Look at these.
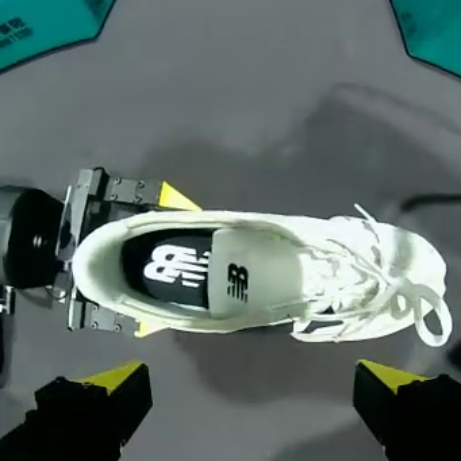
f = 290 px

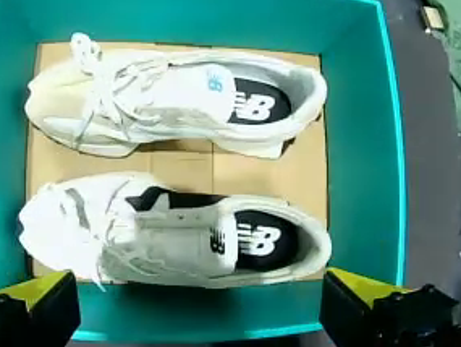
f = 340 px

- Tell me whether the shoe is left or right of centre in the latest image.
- left
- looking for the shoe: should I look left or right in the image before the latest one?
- right
